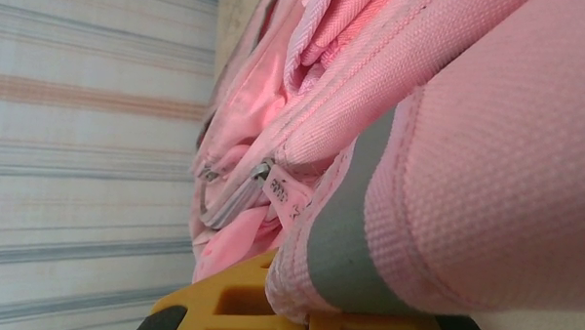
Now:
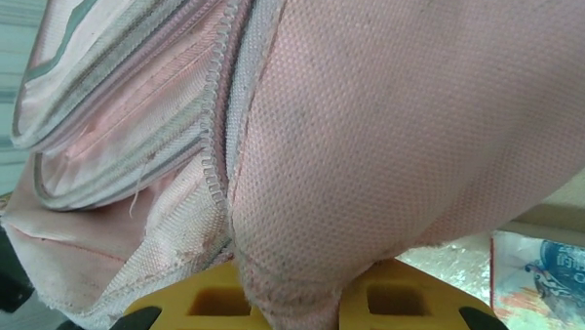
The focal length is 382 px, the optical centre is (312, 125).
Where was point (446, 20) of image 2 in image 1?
out of view
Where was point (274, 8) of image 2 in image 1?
moved
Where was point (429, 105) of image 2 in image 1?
out of view
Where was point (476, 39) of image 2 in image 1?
out of view
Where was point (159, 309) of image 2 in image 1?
on the gripper
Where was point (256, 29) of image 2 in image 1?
moved
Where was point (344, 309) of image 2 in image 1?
on the gripper
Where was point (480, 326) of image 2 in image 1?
on the gripper
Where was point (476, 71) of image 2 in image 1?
out of view
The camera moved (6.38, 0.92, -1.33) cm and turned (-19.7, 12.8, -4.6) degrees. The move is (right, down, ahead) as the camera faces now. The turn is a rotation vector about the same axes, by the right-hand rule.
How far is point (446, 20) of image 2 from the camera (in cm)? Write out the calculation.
In image 1: out of view, so can't triangulate
Estimated depth ≈ 6.0 cm
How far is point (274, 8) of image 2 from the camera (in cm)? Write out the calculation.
In image 1: it moved, so can't triangulate
Estimated depth ≈ 5.8 cm
